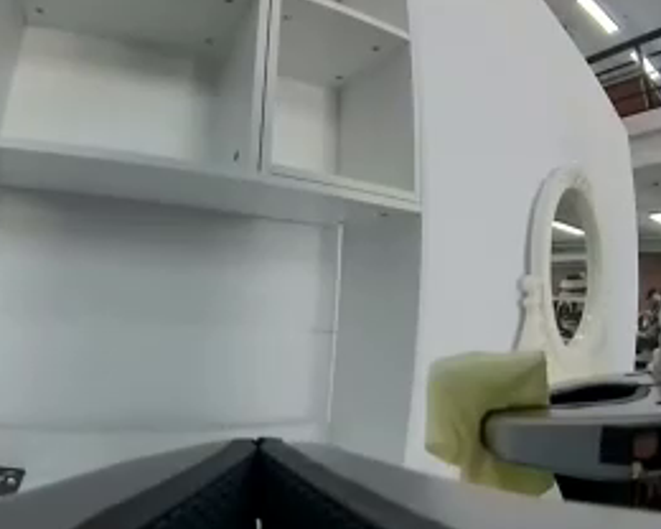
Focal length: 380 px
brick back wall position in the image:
not in view
the spot at pixel 141,270 observed depth:
638 millimeters
pixel of the cloth:
481,408
Euclidean distance the spot at pixel 514,438 to the spot at pixel 410,141:
552 millimeters
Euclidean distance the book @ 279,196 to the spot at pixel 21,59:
no book visible
